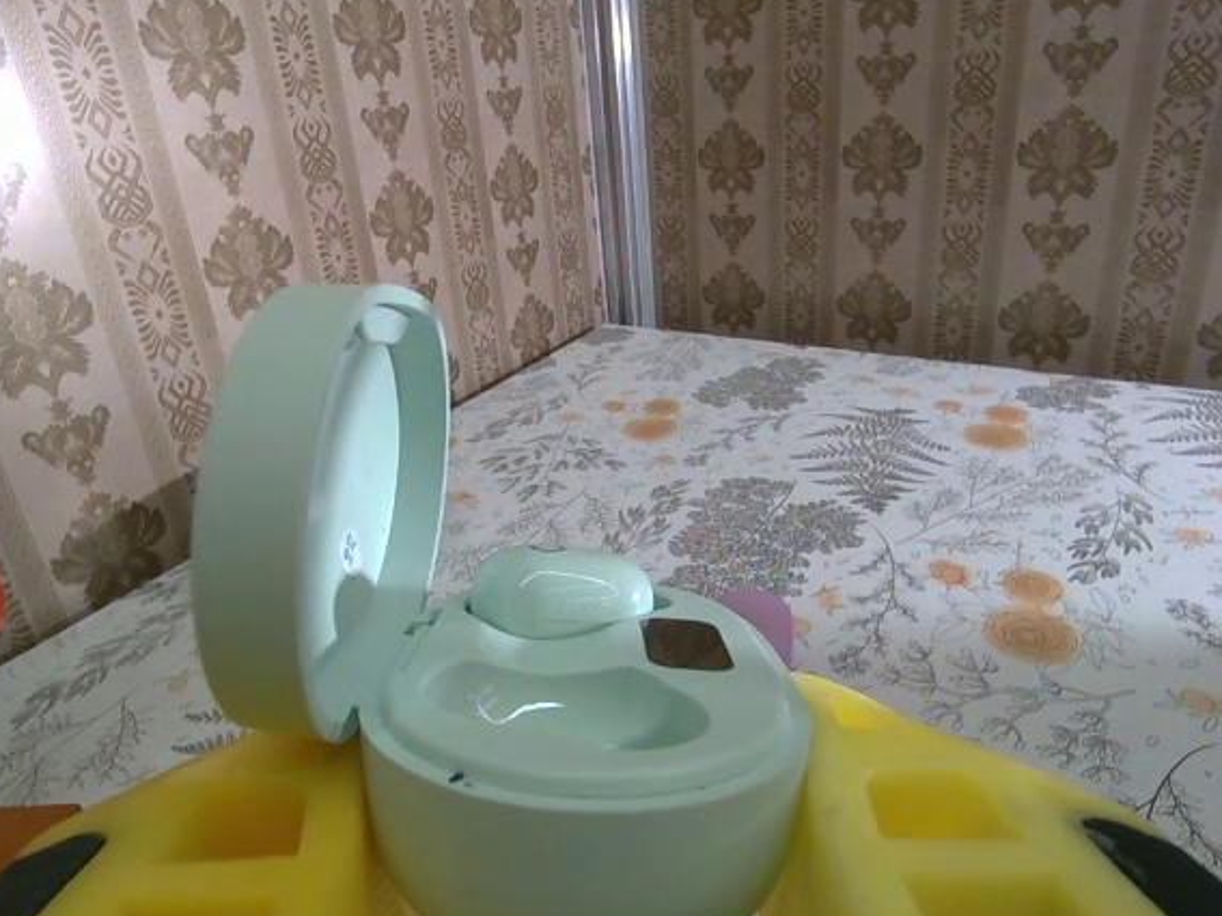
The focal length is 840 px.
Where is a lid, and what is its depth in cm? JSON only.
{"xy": [311, 516], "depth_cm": 5.6}
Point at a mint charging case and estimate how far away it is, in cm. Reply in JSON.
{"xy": [578, 781], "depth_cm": 5.8}
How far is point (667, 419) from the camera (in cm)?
64.6
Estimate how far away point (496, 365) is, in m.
0.772
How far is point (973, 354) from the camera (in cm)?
74.1
